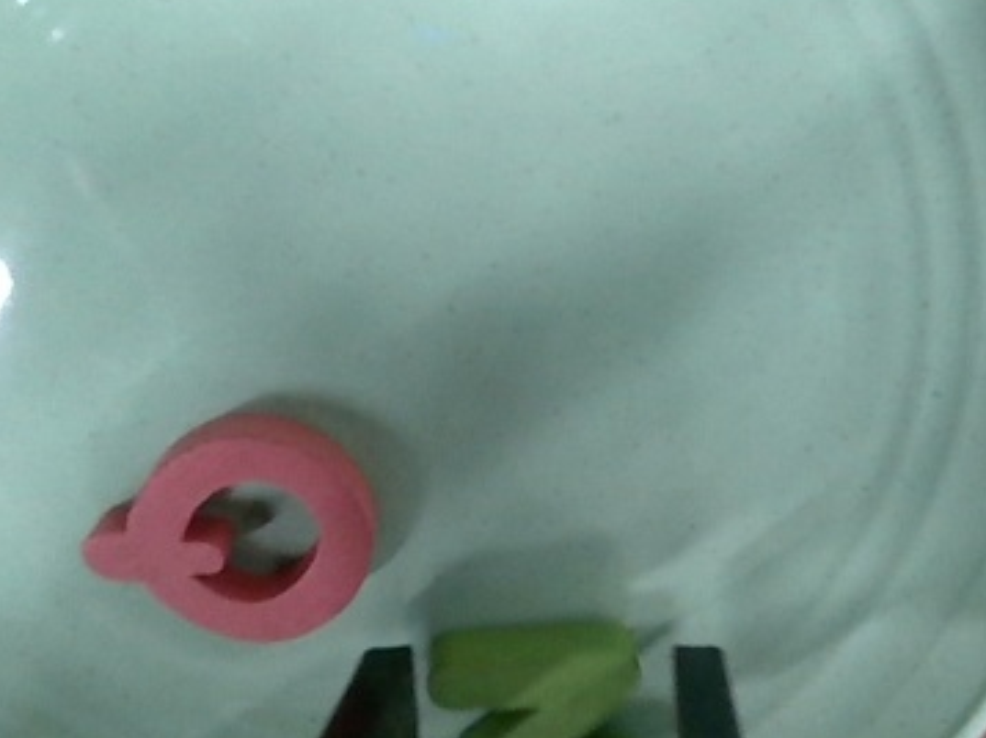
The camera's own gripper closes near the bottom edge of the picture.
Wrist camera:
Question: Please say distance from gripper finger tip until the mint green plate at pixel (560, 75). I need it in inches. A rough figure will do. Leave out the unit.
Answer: 4

